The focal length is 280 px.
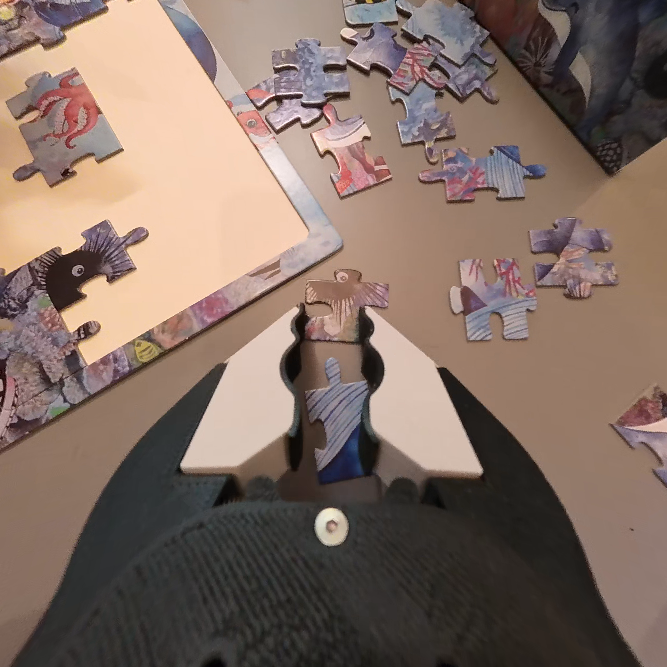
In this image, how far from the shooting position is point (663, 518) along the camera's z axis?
142mm

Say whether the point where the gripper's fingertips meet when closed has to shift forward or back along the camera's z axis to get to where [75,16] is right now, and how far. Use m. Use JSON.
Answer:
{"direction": "forward", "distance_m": 0.028}

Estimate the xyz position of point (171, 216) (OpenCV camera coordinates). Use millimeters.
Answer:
(-95, -68, 163)

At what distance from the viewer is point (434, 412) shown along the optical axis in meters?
0.077

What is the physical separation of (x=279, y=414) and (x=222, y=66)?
0.734 feet

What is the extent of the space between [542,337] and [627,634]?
14.6 centimetres

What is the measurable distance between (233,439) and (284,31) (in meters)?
0.250

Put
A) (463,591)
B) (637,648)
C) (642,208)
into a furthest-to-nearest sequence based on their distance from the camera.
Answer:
(642,208) → (637,648) → (463,591)

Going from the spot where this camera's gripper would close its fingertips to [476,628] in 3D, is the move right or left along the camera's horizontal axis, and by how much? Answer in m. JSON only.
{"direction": "right", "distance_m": 0.020}

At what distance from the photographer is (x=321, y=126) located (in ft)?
0.572

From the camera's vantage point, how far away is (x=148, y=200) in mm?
164

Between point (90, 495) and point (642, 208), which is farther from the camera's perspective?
point (642, 208)

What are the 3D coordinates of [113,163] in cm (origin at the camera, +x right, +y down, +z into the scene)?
(-13.1, -10.1, 16.7)

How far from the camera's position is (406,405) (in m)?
0.079

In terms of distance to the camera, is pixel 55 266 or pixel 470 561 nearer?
pixel 470 561

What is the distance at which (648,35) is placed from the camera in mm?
133

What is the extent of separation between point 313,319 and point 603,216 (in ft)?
0.601

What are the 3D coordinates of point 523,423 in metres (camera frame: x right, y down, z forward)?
(0.101, 0.048, 0.149)

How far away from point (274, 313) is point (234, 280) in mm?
29

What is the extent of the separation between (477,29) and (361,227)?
0.156 m

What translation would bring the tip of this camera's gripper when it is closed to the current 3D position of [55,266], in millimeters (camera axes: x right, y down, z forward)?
(-155, -23, 4)

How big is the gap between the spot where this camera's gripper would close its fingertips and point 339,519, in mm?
112

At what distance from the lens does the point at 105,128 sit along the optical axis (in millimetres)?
170

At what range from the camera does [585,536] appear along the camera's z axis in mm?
141

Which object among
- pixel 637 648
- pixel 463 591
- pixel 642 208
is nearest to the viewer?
pixel 463 591

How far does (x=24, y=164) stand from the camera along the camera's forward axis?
0.166 m

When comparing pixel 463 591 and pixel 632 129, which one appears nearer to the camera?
pixel 463 591
